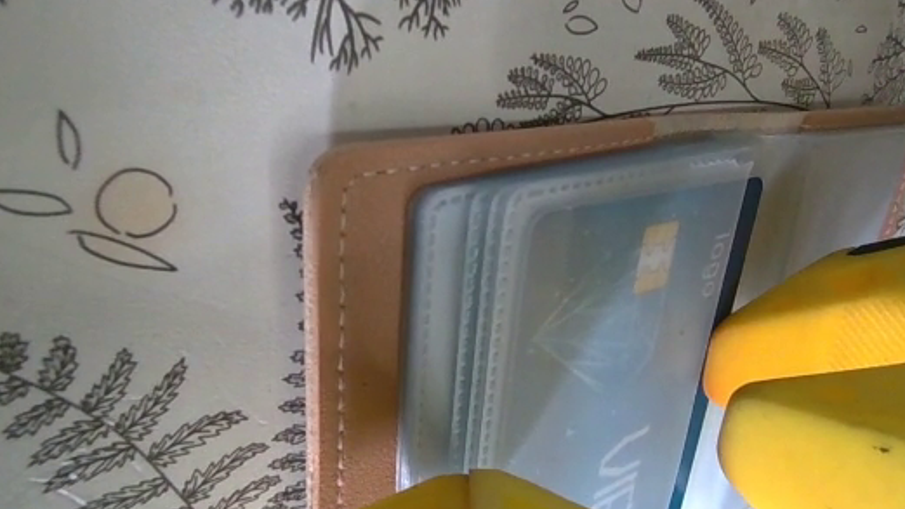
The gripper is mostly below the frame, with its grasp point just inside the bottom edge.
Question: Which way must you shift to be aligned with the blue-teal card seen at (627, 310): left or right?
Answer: right

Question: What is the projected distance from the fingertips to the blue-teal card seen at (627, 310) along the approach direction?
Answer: around 21 mm

